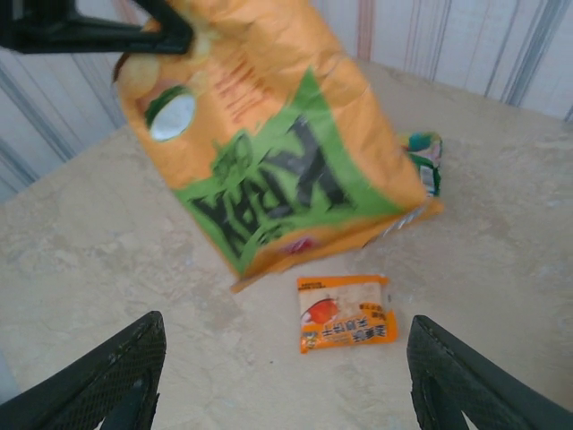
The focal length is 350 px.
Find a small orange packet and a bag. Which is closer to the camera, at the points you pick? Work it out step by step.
Small orange packet: pixel (345, 311), depth ≈ 35.2 cm
Bag: pixel (263, 127), depth ≈ 18.0 cm
Comparison: 18.0 < 35.2
Closer to the camera: bag
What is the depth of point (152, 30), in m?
0.17
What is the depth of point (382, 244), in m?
0.41
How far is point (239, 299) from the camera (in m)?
0.39
